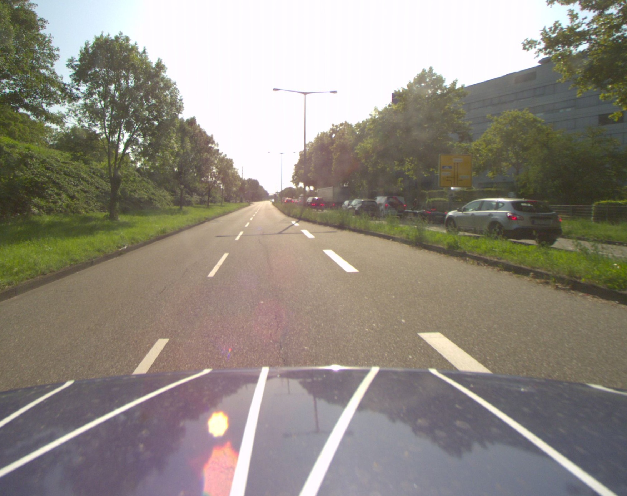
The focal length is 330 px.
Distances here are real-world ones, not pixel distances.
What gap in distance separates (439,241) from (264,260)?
511cm

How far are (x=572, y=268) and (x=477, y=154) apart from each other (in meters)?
27.4

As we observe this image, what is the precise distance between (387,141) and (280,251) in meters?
24.9

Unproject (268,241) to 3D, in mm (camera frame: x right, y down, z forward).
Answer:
(-1847, -262, 12649)

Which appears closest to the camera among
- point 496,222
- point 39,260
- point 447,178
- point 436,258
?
point 39,260

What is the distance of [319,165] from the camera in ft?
200

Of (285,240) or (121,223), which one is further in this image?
(121,223)

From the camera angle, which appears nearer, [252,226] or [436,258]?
[436,258]

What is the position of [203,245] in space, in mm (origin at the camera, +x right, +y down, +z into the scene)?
(-4153, -82, 11635)

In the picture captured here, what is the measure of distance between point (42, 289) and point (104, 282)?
1092 millimetres

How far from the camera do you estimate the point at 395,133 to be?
105ft

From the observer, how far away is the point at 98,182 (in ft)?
79.2

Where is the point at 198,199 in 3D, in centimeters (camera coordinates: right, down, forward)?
(-1871, -766, 4927)

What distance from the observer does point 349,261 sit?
28.9ft

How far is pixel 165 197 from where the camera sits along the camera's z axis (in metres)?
34.8

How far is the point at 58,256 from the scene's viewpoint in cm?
732

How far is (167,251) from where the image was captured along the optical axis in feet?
33.8

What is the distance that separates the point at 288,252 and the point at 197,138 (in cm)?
2330

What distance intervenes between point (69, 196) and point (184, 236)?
34.6 ft

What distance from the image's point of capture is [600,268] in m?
6.34

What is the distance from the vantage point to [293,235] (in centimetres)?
1452

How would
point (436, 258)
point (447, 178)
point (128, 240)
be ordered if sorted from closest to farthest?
point (436, 258), point (128, 240), point (447, 178)
